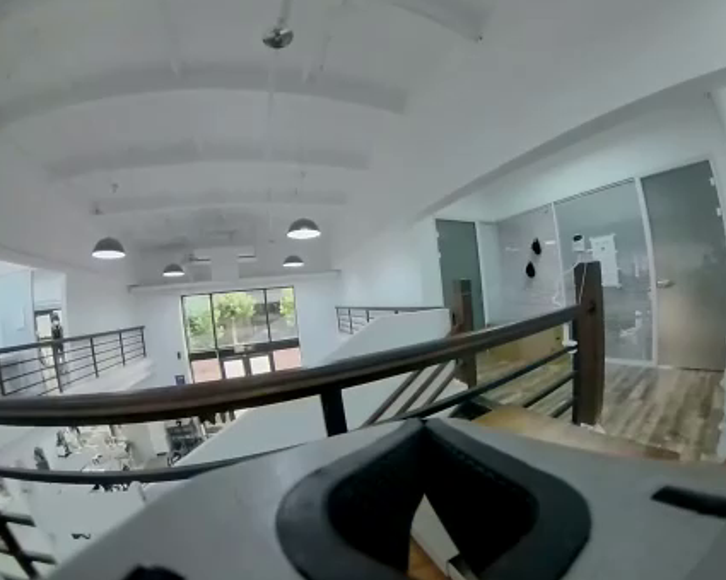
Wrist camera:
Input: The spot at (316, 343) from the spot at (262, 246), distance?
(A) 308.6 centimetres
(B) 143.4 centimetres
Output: (A) 308.6 centimetres
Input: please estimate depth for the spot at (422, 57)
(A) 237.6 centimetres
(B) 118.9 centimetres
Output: (A) 237.6 centimetres
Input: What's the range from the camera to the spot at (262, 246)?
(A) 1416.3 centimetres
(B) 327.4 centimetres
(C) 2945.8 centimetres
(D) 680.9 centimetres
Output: (D) 680.9 centimetres
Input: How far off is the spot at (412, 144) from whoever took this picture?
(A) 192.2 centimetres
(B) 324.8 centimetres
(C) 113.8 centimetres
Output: (B) 324.8 centimetres
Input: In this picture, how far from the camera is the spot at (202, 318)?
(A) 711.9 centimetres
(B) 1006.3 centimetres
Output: (A) 711.9 centimetres
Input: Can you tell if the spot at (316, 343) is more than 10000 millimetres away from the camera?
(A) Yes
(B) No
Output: (B) No
